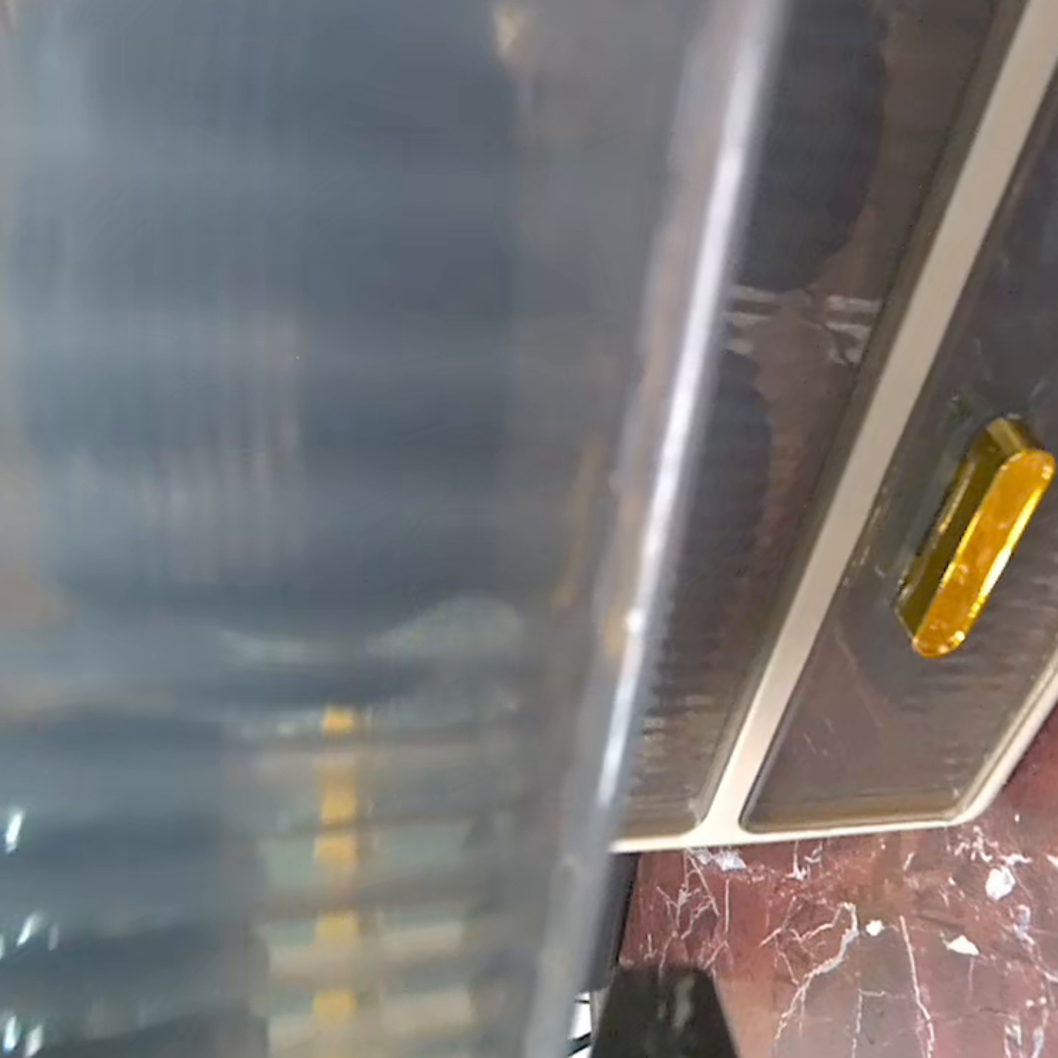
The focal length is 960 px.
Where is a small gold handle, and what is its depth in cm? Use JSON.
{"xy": [1004, 476], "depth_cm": 17.8}
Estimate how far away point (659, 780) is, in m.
0.22
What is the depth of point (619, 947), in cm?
60.0
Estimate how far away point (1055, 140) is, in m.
0.15
